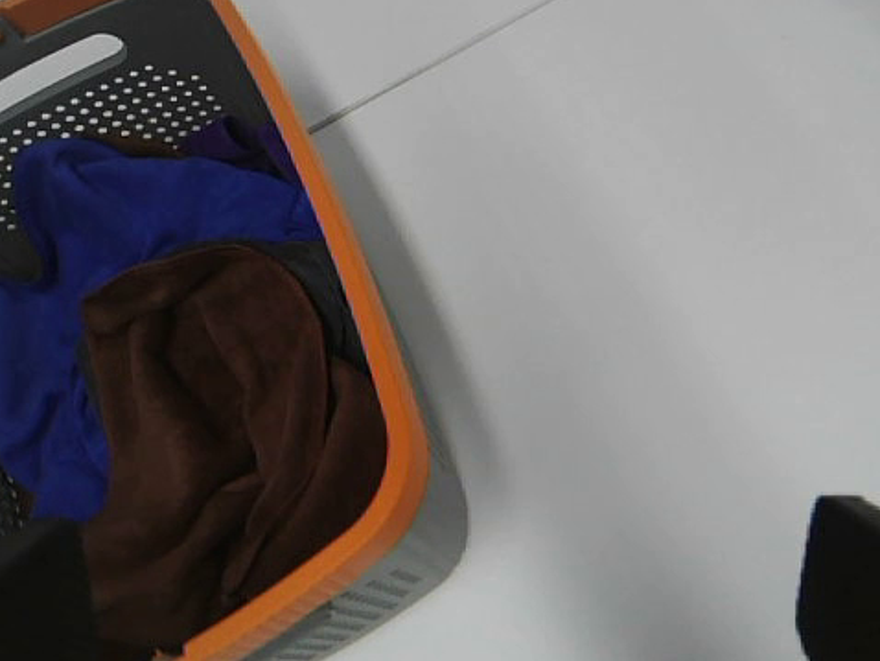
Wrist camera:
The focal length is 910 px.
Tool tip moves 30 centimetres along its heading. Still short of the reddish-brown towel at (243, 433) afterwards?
yes
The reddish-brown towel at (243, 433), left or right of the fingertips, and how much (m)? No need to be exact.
left: 0.10
